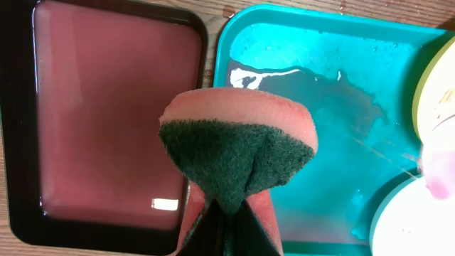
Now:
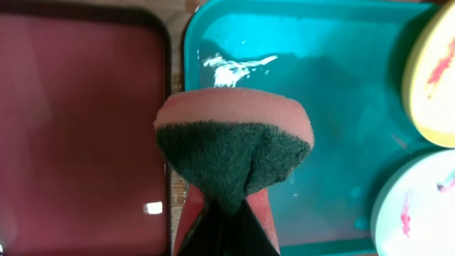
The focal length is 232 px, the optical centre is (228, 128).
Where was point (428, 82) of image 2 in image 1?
[439, 102]
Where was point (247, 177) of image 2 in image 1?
on the gripper
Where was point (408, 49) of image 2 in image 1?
[422, 70]
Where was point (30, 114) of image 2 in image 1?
[81, 91]
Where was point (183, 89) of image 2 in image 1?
[210, 86]
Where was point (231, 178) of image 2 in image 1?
moved
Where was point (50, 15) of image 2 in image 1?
[111, 10]
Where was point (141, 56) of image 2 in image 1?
[179, 51]
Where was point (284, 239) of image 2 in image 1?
[285, 234]
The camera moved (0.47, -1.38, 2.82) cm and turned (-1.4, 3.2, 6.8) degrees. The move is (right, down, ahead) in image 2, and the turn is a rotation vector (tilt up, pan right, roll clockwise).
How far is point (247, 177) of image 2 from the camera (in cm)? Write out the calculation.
Same point in image 1: it moves with the camera, so can't triangulate
Depth ≈ 8.1 cm
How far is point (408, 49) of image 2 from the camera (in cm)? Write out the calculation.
Same point in image 1: (422, 70)
Lens distortion: small
Corrected for the turn = (422, 70) rotated by (1.4, -3.2, -6.8) degrees = (394, 45)
Shift in x = 394 - 408 = -14 px
Pixels from centre = 394 - 228 = 166 px
Depth = (focal length · move right - pixels from centre · move ahead) / shift = (232 · 0.47 - 166 · 2.82) / (-14) = (109.04 - 468.12) / (-14) = -359.08 / (-14) = 25.6 cm
